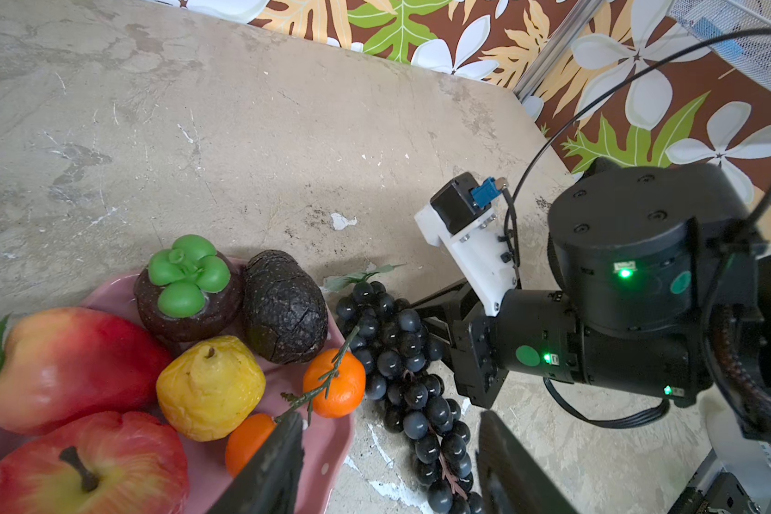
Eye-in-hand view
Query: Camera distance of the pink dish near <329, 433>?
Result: 22.8 centimetres
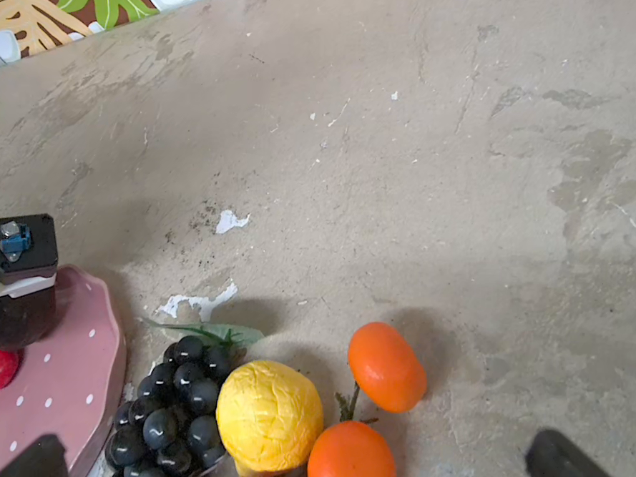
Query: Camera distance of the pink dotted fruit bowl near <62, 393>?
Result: 35.4 centimetres
